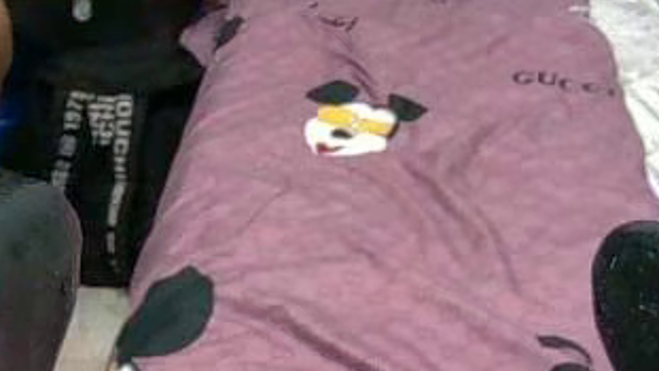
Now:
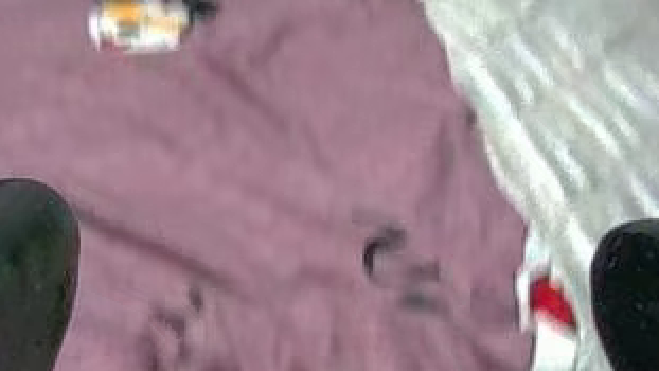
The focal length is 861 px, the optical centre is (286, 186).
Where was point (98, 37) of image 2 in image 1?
[314, 145]
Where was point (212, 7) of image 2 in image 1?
[417, 107]
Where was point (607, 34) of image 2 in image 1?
out of view
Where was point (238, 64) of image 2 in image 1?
[439, 171]
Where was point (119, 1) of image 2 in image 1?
[333, 106]
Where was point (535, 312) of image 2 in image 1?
out of view
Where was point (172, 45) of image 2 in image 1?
[380, 151]
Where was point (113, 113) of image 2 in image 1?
[327, 227]
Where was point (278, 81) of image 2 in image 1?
[475, 189]
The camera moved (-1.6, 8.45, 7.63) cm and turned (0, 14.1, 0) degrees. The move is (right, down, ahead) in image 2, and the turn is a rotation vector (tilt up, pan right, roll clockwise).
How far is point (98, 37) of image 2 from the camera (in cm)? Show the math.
Match in image 1: (314, 145)
Lens distortion: small
With the camera's turn undone = (314, 145) rotated by (0, -14.1, 0) degrees = (99, 144)
Parallax in y = 144 − 37 = 107 px
Pixels from centre = 144 − 186 = -42 px
Depth = (focal length × move down − pixels from centre × move ahead) / parallax = (861 × 8.45 − (-42) × 7.63) / 107 = (7275.45 − (-320.46)) / 107 = 7595.91 / 107 = 71.0 cm
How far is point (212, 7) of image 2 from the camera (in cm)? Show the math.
Match in image 1: (417, 107)
Lens distortion: small
With the camera's turn undone = (417, 107) rotated by (0, -14.1, 0) degrees = (204, 108)
Parallax in y = 108 − 7 = 101 px
Pixels from centre = 108 − 186 = -78 px
Depth = (focal length × move down − pixels from centre × move ahead) / parallax = (861 × 8.45 − (-78) × 7.63) / 101 = (7275.45 − (-595.14)) / 101 = 7870.59 / 101 = 77.9 cm
